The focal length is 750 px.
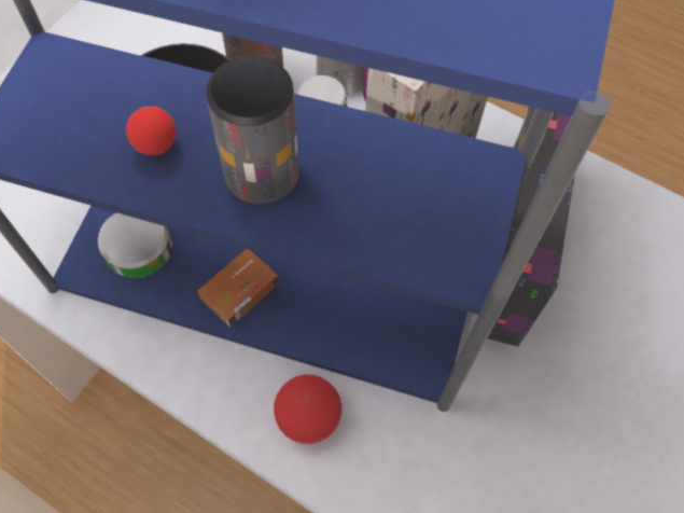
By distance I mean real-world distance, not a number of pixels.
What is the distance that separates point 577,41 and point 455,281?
0.269m

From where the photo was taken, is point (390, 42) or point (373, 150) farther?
point (373, 150)

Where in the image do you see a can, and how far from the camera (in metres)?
[254,128], 0.556 metres

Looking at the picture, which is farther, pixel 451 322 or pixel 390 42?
pixel 451 322

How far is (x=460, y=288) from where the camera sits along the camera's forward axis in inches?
24.63

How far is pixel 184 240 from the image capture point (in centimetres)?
94.3

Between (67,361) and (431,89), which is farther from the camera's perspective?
(67,361)

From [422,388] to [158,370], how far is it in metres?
0.308

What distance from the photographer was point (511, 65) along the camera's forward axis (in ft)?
1.273

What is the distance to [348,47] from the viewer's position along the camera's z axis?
395 mm

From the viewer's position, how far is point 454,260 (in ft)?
2.091

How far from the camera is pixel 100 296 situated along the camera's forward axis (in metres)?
0.907

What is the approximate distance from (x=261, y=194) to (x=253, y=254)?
277 millimetres

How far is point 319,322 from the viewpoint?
0.897 metres

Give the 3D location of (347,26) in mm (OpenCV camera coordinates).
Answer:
(3, -121, 398)

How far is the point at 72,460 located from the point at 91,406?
130 mm

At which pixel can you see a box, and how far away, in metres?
(238, 287), 0.889 metres

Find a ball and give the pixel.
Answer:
(151, 130)

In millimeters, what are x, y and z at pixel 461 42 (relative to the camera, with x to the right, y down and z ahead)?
(62, -111, 394)

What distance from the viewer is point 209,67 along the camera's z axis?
3.317 ft
